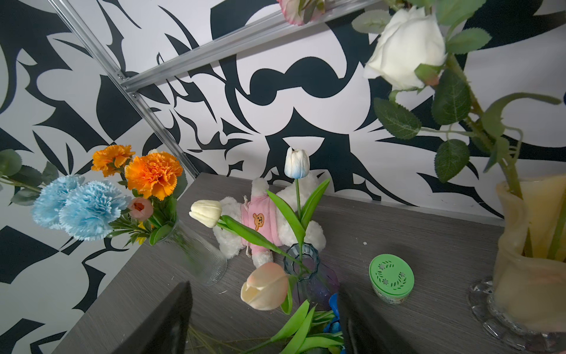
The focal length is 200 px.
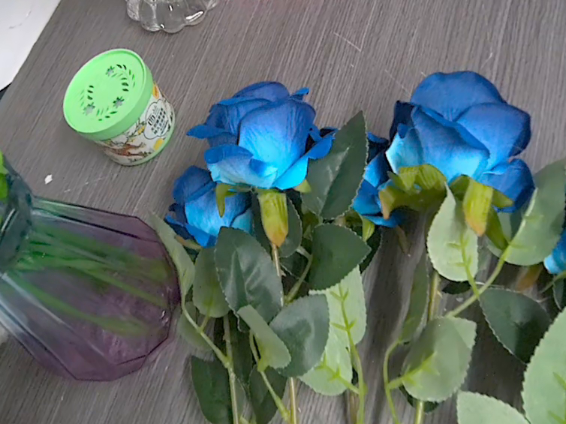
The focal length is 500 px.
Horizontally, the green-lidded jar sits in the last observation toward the left.
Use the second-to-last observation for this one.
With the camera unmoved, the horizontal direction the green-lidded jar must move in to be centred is left.
